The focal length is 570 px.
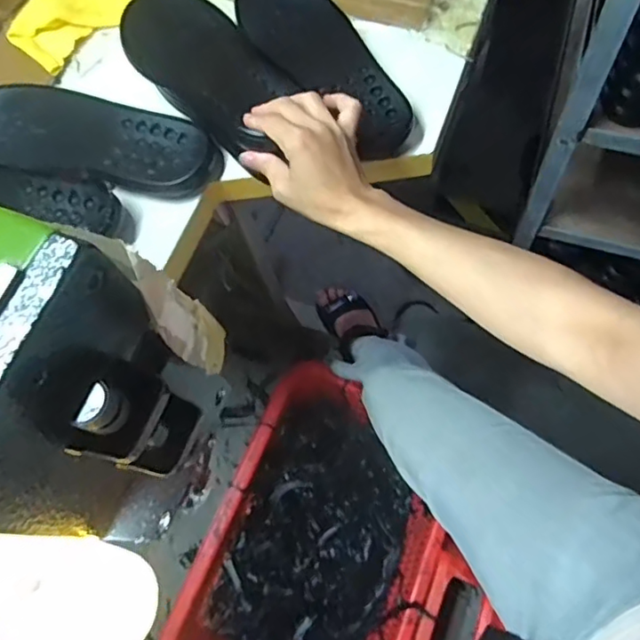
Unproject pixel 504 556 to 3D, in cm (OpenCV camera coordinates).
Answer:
(17.8, 22.6, 54.3)

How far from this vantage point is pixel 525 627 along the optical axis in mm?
521

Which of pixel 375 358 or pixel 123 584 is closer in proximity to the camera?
pixel 123 584

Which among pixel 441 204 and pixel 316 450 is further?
pixel 441 204

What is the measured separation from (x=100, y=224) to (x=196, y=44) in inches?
8.16

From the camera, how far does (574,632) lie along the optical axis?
0.49 m

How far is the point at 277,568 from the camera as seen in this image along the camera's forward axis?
1.07m

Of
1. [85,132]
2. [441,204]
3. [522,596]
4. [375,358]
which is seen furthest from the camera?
[441,204]

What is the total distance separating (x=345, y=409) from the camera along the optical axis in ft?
3.79

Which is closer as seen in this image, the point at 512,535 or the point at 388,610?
the point at 512,535

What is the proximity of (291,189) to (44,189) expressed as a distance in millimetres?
272

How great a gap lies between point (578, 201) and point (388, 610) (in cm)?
80.5

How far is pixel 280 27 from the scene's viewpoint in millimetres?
641

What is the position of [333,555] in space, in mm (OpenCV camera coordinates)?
(29, 434, 1079)

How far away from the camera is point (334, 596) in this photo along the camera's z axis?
1.05m

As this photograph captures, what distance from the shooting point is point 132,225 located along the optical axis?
565 mm

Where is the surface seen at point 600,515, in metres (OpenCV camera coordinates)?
(0.259, 0.179, 0.515)

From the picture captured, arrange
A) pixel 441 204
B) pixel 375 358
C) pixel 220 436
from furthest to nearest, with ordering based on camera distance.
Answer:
1. pixel 441 204
2. pixel 220 436
3. pixel 375 358

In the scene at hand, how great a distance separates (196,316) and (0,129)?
0.54 meters

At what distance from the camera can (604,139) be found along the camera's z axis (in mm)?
718

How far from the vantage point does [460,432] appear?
0.61 meters

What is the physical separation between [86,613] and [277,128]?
1.227 ft

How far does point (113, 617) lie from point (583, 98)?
0.72 meters
